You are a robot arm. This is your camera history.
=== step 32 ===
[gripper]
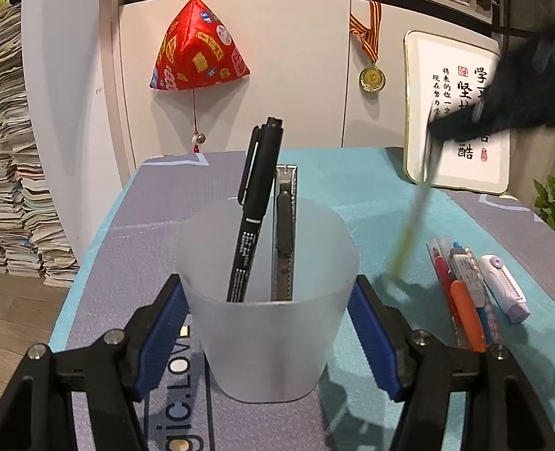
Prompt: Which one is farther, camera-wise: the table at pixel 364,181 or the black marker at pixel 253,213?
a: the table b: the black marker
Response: a

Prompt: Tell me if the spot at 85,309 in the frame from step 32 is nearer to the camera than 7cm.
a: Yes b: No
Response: b

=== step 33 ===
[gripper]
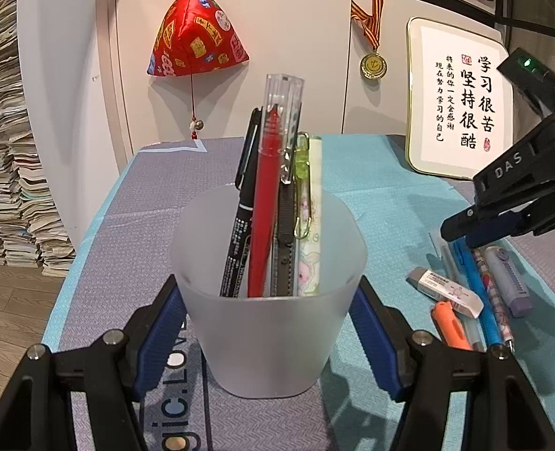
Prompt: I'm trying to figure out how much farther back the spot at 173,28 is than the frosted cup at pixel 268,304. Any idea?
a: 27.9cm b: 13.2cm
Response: a

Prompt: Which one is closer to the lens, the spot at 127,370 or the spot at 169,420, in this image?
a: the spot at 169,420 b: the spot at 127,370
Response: b

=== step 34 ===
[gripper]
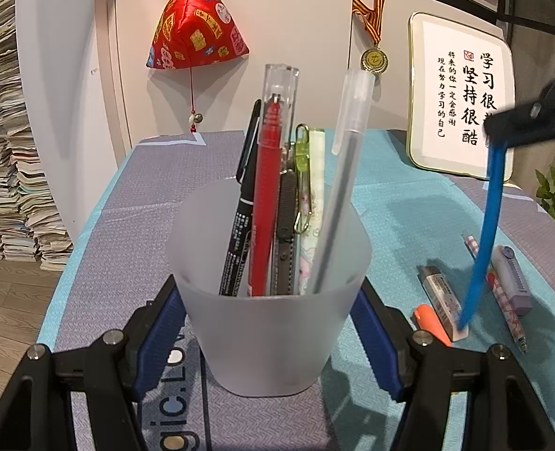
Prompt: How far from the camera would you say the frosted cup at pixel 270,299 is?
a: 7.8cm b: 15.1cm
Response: a

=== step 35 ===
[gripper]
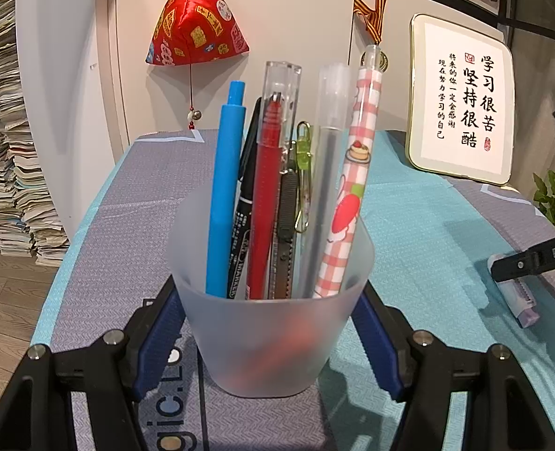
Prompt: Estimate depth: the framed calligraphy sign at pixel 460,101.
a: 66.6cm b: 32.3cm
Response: b

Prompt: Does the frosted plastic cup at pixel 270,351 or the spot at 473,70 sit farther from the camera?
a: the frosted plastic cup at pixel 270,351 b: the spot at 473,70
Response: b

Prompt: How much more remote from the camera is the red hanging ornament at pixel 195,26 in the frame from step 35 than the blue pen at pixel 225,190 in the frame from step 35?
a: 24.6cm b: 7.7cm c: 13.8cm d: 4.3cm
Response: a

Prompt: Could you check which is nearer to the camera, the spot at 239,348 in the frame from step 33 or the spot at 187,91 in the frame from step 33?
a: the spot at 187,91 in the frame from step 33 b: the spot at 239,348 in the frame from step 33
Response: b

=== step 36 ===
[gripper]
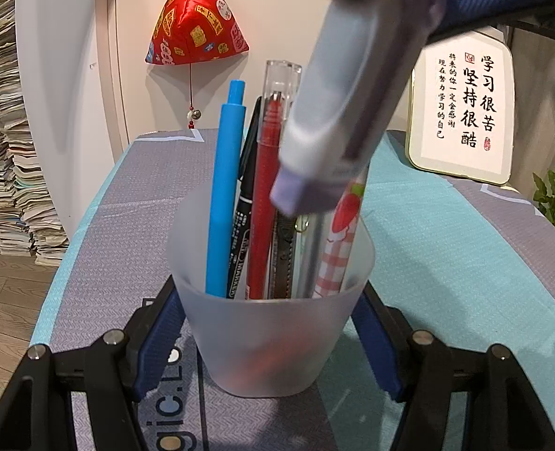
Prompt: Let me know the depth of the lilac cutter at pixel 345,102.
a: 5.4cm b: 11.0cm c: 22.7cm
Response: a

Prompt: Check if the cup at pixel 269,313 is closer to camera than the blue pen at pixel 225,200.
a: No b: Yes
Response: b

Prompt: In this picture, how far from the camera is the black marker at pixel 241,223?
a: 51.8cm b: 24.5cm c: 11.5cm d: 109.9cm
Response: c

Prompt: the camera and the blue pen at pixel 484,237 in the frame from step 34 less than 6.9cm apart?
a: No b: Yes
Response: a

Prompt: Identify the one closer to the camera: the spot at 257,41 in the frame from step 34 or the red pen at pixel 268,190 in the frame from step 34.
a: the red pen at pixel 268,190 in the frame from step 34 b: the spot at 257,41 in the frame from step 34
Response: a

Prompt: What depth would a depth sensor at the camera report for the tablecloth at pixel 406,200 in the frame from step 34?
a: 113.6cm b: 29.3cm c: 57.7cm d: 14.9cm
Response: b

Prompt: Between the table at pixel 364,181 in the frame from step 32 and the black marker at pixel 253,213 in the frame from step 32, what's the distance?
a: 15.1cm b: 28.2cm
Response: b

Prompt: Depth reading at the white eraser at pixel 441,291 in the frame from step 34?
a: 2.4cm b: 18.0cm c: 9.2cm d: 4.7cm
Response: b

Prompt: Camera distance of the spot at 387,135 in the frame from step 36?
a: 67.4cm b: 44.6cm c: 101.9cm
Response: b

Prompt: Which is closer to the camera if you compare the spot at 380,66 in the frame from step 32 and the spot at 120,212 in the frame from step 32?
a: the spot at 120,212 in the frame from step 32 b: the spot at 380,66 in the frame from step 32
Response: a

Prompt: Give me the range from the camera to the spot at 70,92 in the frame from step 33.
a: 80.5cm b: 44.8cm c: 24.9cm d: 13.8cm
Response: b

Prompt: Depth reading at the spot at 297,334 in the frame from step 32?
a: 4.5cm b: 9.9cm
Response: b

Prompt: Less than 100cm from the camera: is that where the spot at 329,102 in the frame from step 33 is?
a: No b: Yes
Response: b

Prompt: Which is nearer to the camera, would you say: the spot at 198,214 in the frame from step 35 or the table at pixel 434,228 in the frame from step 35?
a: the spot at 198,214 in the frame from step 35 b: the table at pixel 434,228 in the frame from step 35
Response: a

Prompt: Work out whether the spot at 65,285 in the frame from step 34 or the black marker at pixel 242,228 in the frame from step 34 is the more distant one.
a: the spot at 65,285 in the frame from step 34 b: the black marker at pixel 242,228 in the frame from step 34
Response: a

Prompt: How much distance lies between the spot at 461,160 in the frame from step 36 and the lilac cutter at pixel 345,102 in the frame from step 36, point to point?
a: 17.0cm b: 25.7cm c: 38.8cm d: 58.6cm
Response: c

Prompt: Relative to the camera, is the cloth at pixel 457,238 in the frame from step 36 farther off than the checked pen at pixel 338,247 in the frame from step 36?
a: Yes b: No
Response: a

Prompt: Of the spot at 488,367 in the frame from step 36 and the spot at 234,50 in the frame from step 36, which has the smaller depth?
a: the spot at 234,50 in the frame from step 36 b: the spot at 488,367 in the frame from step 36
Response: b

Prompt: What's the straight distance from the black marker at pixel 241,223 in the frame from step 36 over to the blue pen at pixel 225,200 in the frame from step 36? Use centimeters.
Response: 1.2cm

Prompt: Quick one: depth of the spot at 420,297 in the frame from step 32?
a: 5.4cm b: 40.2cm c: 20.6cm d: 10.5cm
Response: c

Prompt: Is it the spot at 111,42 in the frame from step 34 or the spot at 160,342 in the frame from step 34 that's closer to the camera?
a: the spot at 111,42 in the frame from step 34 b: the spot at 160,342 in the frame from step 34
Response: b

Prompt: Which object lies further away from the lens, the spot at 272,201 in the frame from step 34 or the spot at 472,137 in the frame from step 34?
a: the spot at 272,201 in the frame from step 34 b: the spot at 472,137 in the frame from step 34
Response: b

